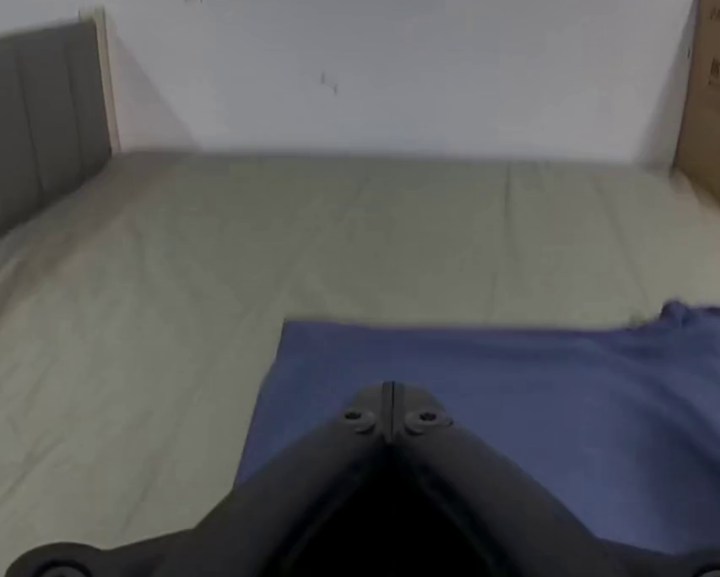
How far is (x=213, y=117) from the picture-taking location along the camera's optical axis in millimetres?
1120

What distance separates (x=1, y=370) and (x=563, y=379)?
0.636 meters

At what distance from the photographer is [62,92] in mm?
863

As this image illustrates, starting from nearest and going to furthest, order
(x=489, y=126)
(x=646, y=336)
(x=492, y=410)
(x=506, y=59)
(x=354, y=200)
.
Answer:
(x=492, y=410), (x=646, y=336), (x=354, y=200), (x=506, y=59), (x=489, y=126)

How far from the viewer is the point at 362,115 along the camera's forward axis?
108.8cm

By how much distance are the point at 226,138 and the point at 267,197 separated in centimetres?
36.7

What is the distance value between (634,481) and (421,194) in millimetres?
661

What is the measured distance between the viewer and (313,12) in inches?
37.66

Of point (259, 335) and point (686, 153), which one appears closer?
point (259, 335)

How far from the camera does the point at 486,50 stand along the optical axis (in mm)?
972

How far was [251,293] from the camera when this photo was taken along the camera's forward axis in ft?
2.066

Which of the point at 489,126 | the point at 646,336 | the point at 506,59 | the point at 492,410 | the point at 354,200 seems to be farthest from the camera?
the point at 489,126

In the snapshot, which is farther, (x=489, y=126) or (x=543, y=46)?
(x=489, y=126)

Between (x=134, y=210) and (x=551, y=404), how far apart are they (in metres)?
0.767

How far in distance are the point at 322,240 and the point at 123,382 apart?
0.380 m

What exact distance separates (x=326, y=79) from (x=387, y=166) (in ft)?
0.845

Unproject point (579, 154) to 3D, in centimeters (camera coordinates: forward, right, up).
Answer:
(109.6, 56.0, 32.4)

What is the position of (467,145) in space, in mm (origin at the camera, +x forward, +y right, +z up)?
(1109, 262, 344)

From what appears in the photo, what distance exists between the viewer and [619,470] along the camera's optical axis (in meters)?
0.383

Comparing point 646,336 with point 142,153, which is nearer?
point 646,336

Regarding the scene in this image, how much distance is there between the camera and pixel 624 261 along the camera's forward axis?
0.678 m

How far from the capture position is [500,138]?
43.02 inches

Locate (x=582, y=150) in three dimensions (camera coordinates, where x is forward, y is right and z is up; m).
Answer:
(1.090, 0.568, 0.332)
